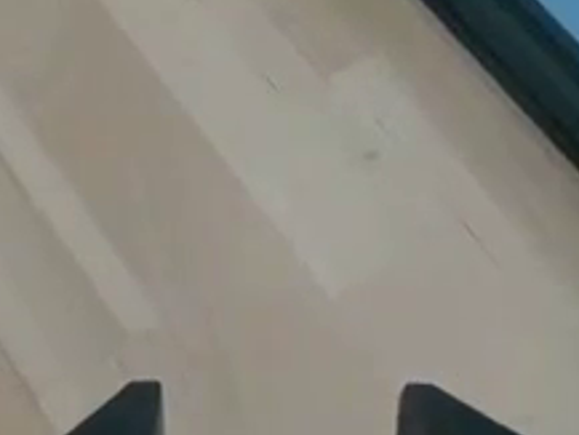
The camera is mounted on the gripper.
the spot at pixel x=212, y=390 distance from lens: 26 centimetres.
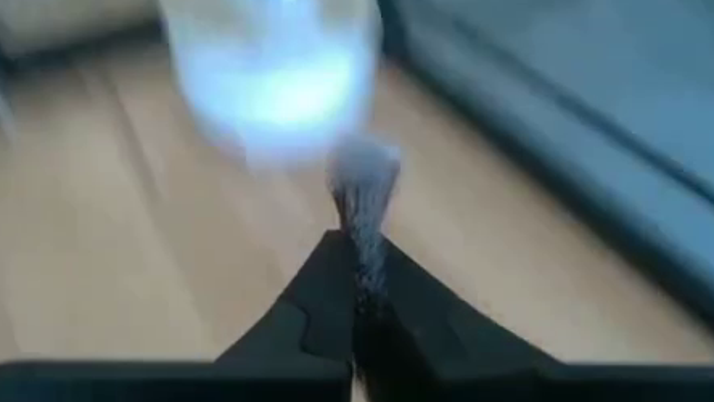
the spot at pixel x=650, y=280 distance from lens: 35 centimetres.
